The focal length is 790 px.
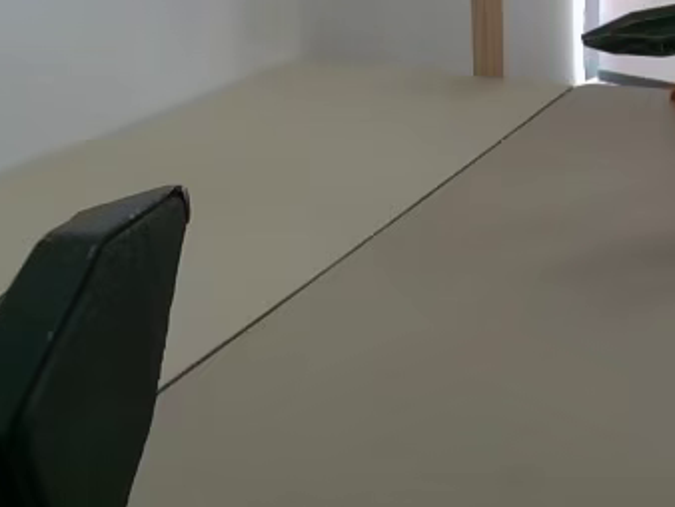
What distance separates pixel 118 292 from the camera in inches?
3.14

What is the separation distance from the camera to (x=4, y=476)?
0.063 metres

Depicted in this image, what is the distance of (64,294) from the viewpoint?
0.071 metres

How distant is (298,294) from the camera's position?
481 mm

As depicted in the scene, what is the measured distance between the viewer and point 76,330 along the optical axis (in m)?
0.070

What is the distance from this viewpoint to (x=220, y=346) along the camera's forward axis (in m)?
0.444
